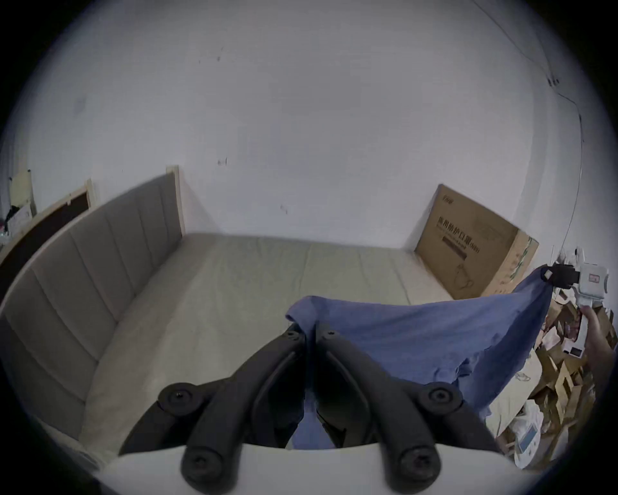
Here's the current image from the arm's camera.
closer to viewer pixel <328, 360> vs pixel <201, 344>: pixel <328, 360>
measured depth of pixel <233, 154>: 30.0 inches
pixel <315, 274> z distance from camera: 30.9 inches
